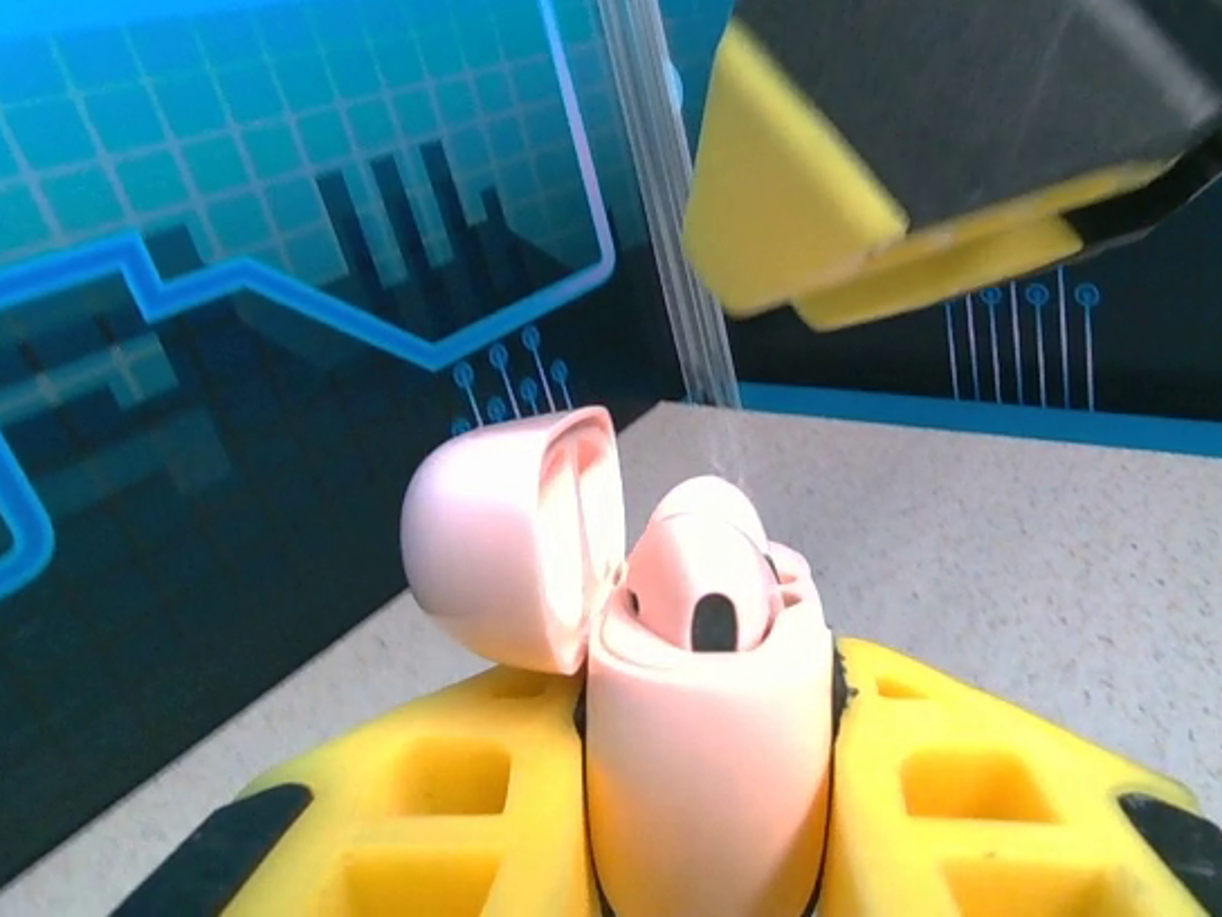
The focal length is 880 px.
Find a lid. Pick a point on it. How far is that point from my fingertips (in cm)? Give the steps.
Where the fingertips would meet: pixel (710, 697), depth: about 9.3 cm
Lid: pixel (511, 524), depth: about 6.9 cm
Forward = object depth - fingertip depth = 6.9 - 9.3 = -2.4 cm
Right of the fingertips: about -1.6 cm
Down from the fingertips: about -2.3 cm
Total distance = sqrt(forward^2 + right^2 + down^2) = sqrt((-2.4)^2 + (-1.6)^2 + (-2.3)^2) = 3.7 cm
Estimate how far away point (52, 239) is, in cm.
46.1
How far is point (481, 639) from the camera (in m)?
0.071
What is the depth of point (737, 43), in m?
0.109
